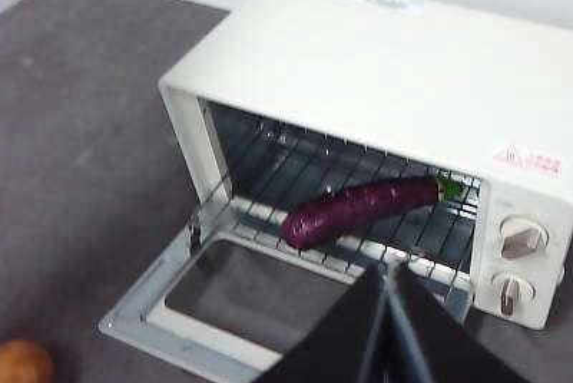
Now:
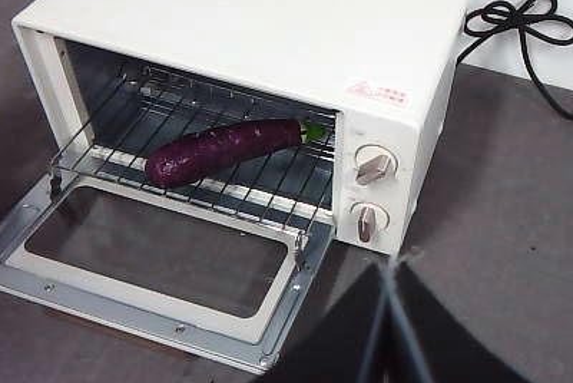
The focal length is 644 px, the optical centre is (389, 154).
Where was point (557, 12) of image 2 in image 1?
out of view
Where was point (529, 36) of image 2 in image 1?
out of view
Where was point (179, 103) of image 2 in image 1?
[316, 153]
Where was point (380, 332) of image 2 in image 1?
on the gripper
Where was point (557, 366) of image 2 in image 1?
out of view
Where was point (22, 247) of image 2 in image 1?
[162, 302]
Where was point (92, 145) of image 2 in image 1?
[231, 197]
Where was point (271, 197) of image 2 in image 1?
[408, 257]
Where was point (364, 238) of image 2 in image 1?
[506, 311]
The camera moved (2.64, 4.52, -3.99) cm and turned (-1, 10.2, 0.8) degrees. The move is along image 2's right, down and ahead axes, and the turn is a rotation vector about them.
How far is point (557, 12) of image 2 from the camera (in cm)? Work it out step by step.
In image 1: out of view, so can't triangulate
Depth by eye ≈ 82.5 cm
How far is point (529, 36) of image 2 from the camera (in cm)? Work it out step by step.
In image 1: out of view, so can't triangulate
Depth by eye ≈ 85.4 cm
